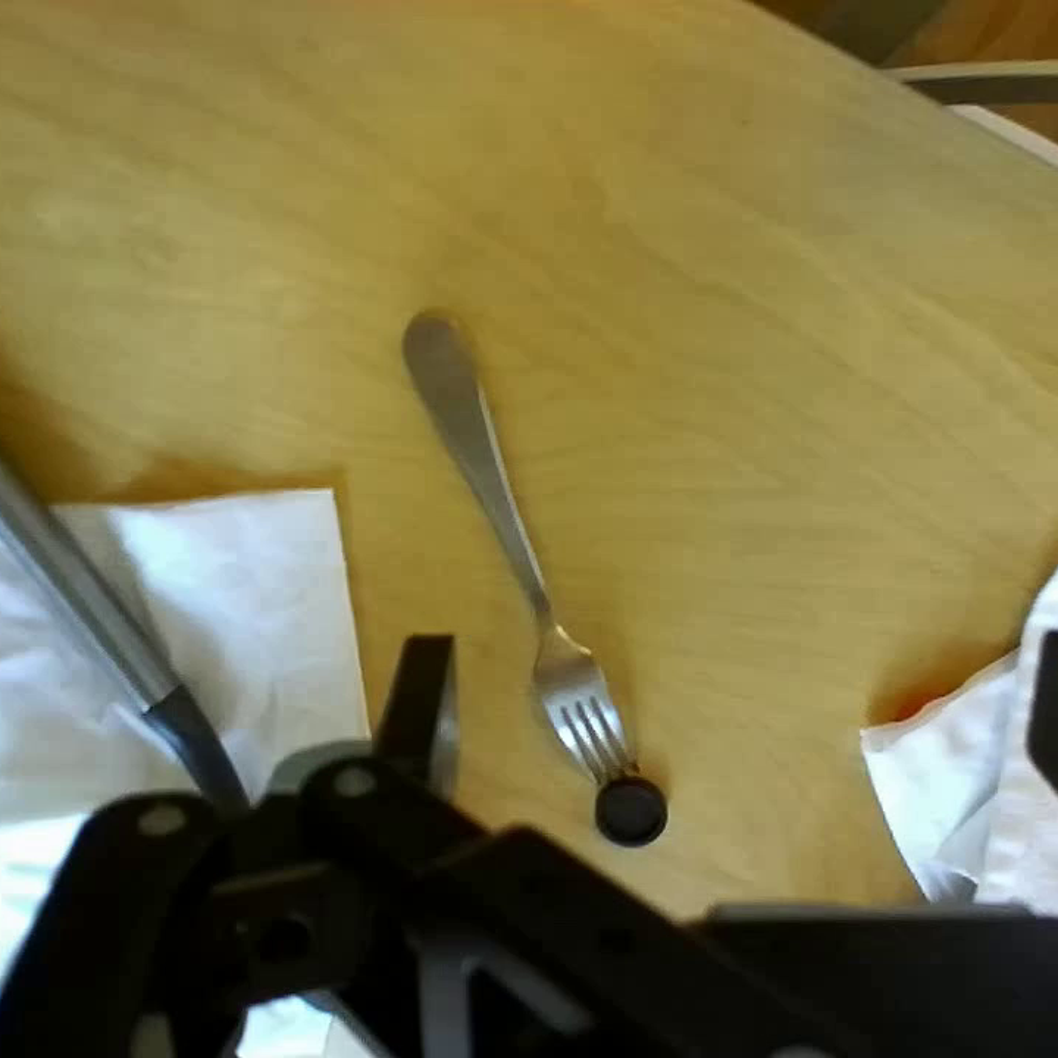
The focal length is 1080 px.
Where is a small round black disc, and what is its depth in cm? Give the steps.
Position in the image: (631, 803)
Opposite edges: (595, 810), (667, 810)
Apparent size = 667 − 595 = 72 px
Real size ≈ 3.1 cm
Distance from the camera = focal length × real size / apparent size = 1080 × 3.1 / 72 = 46.5 cm
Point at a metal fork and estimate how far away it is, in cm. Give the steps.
Position in the image: (572, 685)
Opposite edges: (416, 316), (608, 782)
Apparent size = √((608 − 416)² + (782 − 316)²) = 504 px
Real size ≈ 20.8 cm
Distance from the camera = focal length × real size / apparent size = 1080 × 20.8 / 504 = 44.6 cm
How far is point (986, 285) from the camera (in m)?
0.392
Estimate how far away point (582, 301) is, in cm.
39.9
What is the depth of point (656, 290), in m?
0.397
